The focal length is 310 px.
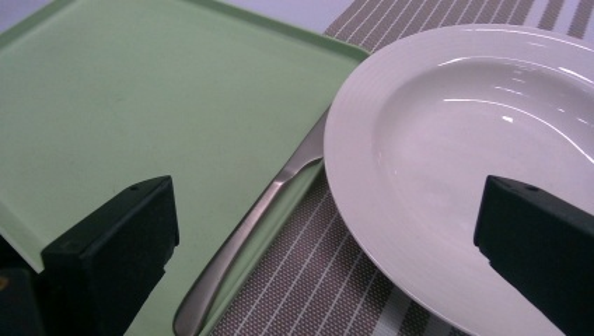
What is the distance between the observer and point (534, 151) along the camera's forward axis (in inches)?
7.82

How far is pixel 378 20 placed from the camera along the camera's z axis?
28.8cm

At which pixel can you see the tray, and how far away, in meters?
(140, 105), 0.262 meters

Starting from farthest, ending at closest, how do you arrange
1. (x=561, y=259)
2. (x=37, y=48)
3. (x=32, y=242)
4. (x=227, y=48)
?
(x=37, y=48) > (x=227, y=48) > (x=32, y=242) > (x=561, y=259)

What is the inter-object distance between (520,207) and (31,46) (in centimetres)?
44.2

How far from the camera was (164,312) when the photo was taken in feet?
0.578

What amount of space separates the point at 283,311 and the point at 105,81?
0.851ft

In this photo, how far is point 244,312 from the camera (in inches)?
6.80

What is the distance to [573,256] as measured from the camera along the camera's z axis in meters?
0.064

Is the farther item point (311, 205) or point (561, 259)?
point (311, 205)

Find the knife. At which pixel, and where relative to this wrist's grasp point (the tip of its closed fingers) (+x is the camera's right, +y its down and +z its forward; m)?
(229,248), offset (-0.051, 0.042, 0.078)

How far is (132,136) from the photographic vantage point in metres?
0.246

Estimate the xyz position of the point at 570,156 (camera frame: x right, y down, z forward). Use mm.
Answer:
(177, -8, 194)

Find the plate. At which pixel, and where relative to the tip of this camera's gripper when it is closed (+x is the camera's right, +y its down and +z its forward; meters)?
[454, 161], offset (0.096, -0.013, 0.088)

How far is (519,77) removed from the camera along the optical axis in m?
0.212

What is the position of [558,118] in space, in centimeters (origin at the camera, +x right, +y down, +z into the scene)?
(17.7, -3.4, 20.3)

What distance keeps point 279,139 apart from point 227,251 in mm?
90

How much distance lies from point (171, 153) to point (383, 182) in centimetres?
15.8

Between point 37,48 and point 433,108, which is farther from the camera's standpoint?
point 37,48

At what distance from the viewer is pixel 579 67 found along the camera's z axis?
201 mm
